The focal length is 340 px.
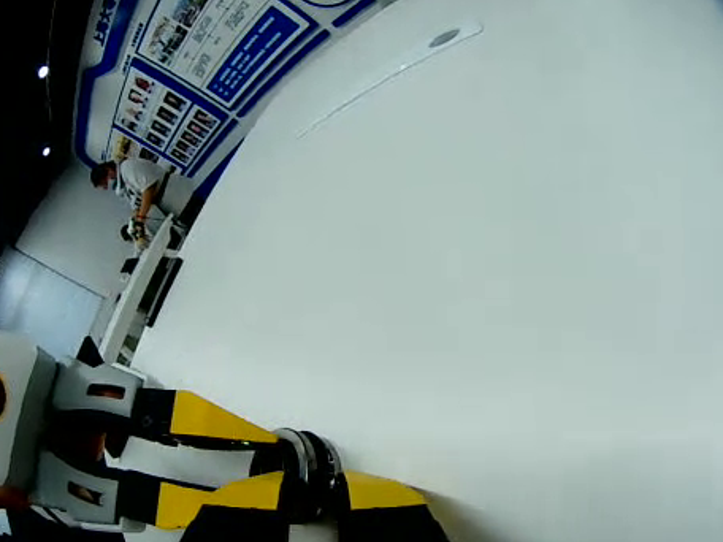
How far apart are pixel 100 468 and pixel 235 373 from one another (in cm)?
12.9

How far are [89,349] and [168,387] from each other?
0.293 meters

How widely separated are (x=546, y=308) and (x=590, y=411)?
0.038 m

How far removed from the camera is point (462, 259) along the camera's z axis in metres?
0.140

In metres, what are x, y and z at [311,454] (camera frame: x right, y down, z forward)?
(-0.018, 0.070, 0.115)

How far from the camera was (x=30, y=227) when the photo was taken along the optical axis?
260.1 centimetres

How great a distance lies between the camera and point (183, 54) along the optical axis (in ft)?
6.154

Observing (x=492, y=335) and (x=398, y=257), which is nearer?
(x=492, y=335)

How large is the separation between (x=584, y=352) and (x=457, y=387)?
0.046 m

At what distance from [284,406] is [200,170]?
3.489m

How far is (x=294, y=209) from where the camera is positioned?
0.303 metres

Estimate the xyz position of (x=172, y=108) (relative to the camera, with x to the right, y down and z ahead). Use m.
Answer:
(-1.564, -1.493, 2.352)

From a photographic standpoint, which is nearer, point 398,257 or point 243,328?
point 398,257

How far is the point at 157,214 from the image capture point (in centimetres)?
203.5

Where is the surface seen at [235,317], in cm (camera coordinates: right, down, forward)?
(-10.8, 3.9, 27.1)

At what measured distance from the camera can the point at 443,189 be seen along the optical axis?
0.173 meters

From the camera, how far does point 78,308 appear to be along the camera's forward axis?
2.905 meters

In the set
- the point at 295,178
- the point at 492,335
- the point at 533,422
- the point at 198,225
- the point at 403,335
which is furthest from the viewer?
the point at 198,225

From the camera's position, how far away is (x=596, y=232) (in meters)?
0.100

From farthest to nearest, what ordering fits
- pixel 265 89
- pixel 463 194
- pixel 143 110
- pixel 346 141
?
pixel 143 110
pixel 265 89
pixel 346 141
pixel 463 194

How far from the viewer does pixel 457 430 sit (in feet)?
0.328

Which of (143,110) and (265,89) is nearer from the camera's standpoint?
(265,89)

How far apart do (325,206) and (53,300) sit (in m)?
4.313
